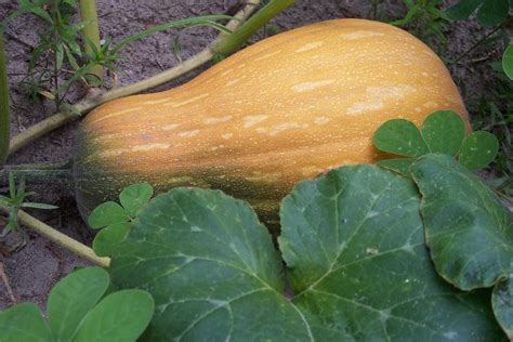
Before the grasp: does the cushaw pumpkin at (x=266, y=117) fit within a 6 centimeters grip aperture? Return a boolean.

false

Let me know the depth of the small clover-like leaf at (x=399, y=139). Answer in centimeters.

85.2 centimeters

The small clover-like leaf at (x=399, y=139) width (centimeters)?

2.6 centimeters

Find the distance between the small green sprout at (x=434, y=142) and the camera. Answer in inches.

33.7 inches

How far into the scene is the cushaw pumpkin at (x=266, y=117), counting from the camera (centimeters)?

89.5 centimeters

